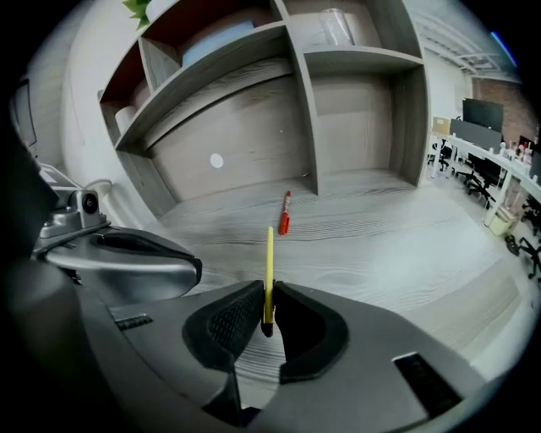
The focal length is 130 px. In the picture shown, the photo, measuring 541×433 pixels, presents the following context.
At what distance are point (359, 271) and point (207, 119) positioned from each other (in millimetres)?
496

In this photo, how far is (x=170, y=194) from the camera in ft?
1.630

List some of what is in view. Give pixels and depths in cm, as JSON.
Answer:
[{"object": "yellow pen", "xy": [269, 263], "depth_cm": 11.8}]

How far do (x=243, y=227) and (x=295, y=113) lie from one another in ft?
1.009

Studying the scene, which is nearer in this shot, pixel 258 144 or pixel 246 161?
pixel 258 144

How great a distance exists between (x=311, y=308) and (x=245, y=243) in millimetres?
162

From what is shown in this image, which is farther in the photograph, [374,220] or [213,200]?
[213,200]

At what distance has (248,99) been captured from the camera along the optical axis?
26.3 cm

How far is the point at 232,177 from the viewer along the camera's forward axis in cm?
41.8

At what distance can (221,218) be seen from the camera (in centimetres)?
29.6

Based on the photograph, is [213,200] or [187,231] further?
[213,200]

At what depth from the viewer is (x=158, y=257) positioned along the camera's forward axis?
0.201ft

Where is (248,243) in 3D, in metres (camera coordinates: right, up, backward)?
(-0.036, -0.046, -0.207)

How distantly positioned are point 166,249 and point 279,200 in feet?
0.805

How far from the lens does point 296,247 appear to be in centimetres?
17.8

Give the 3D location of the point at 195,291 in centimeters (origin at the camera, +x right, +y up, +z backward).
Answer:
(-11.0, -11.0, -15.6)

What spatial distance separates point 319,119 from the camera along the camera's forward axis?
0.884 feet

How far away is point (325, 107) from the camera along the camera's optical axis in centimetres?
24.8
